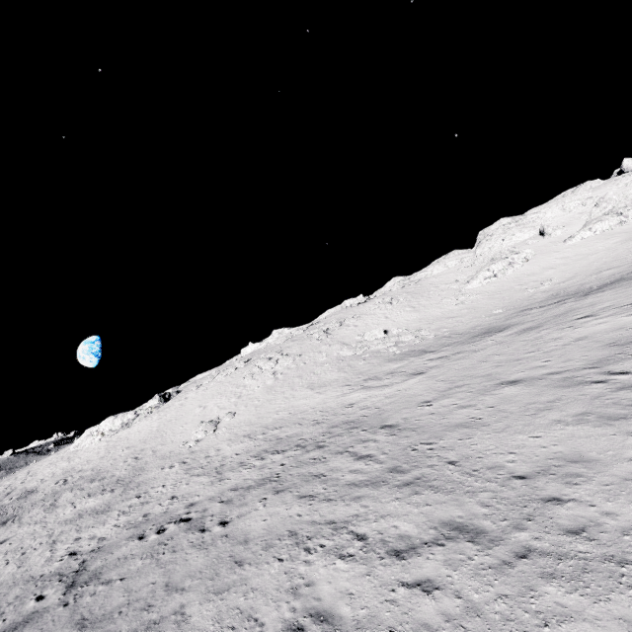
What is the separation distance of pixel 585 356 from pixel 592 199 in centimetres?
5687

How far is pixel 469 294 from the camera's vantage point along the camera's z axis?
43844 mm

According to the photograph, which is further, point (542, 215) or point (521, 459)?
point (542, 215)

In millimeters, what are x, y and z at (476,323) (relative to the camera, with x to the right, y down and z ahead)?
(16996, 784, 33469)

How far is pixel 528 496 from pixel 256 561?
8.21 metres

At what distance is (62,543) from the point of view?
18.1 meters

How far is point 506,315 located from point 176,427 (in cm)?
3709

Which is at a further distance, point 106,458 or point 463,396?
point 106,458

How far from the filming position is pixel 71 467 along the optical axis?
3528 centimetres

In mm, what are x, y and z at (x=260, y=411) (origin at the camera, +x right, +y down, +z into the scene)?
(-5349, 9136, 30297)

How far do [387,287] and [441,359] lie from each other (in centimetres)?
4146

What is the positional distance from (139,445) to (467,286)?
4678 centimetres

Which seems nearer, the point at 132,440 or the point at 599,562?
the point at 599,562

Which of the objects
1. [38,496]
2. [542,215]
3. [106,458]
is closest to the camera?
[38,496]

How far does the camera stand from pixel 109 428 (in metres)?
42.7

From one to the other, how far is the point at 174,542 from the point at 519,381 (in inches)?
681

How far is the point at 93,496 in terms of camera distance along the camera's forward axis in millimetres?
24797

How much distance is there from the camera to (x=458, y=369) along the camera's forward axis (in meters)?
21.0

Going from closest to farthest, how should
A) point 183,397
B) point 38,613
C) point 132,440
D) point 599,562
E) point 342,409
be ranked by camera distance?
point 599,562 < point 38,613 < point 342,409 < point 132,440 < point 183,397

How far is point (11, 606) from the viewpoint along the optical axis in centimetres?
1296

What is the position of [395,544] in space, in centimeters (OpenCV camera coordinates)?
(215, 619, 856)

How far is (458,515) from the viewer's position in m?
8.80

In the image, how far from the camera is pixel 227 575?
962cm
